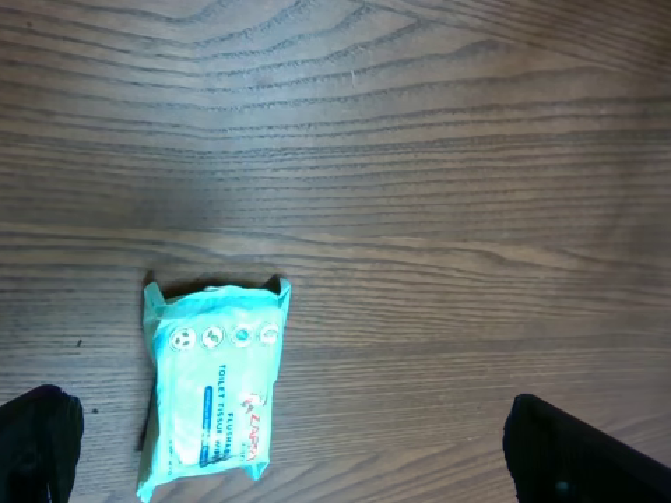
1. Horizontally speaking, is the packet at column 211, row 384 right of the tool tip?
no
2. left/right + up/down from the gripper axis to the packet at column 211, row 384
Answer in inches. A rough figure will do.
left: 2 inches, down: 4 inches
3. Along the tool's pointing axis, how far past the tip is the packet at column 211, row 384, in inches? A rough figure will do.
around 4 inches
